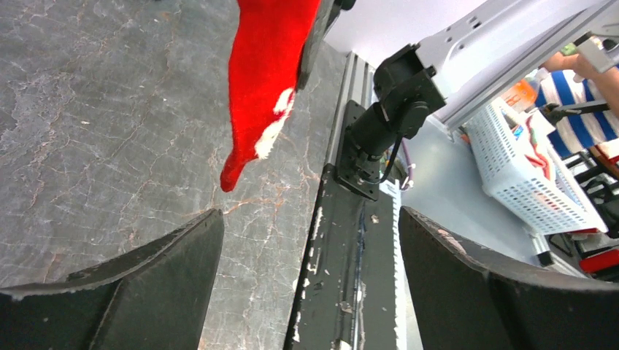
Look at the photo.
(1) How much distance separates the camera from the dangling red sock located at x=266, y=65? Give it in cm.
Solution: 13.0 cm.
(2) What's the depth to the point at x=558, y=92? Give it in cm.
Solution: 123.2 cm.
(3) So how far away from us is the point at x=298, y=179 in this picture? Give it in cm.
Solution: 37.1 cm.
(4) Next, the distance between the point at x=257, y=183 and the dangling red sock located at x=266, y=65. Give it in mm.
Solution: 212 mm.
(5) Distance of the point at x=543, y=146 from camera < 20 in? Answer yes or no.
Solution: No.
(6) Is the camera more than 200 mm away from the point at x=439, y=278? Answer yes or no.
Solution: No.
